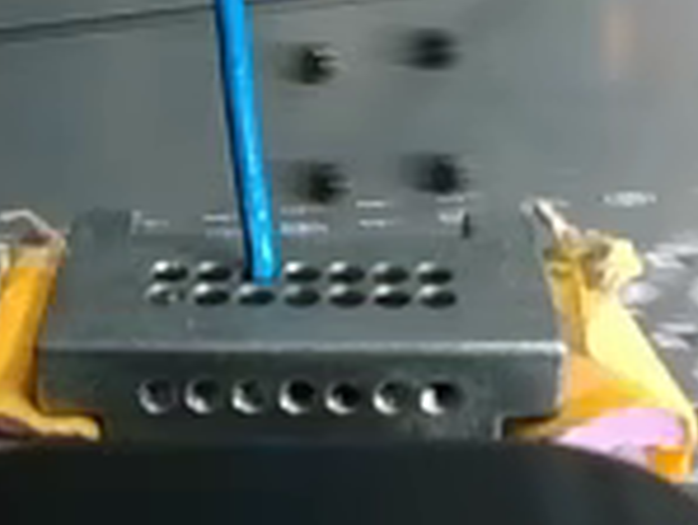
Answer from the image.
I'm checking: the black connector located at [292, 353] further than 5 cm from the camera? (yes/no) Yes.
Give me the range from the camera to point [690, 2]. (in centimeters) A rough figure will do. Approximately 32 cm.
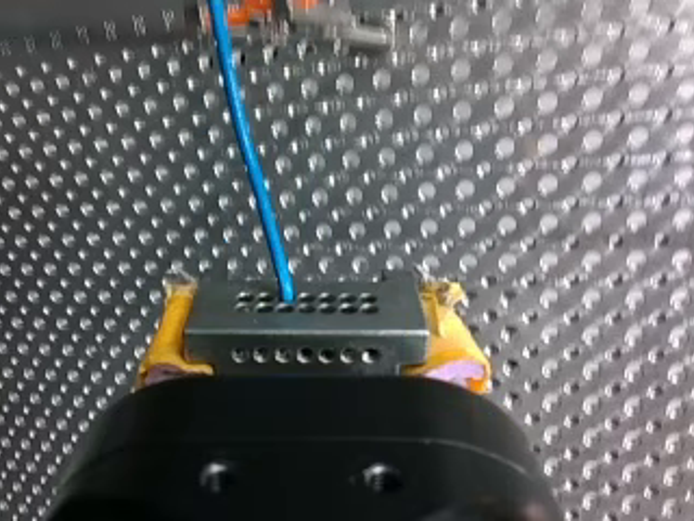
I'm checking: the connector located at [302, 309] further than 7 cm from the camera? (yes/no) Yes.
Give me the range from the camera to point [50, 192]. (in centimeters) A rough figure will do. Approximately 42 cm.
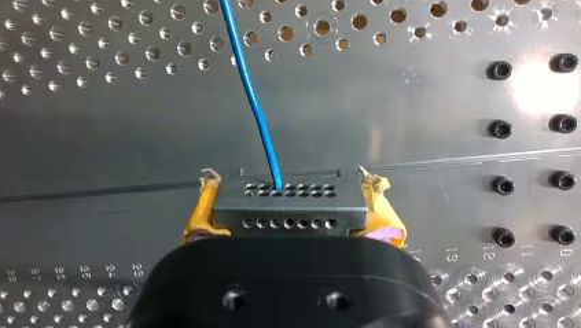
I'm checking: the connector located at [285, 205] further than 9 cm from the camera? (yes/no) Yes.
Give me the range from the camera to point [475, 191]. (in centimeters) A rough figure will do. Approximately 23 cm.
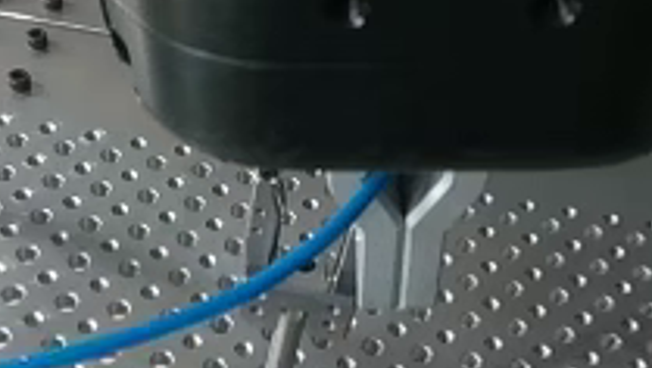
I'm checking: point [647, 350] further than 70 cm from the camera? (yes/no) No.
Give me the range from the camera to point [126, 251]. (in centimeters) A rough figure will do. Approximately 38 cm.
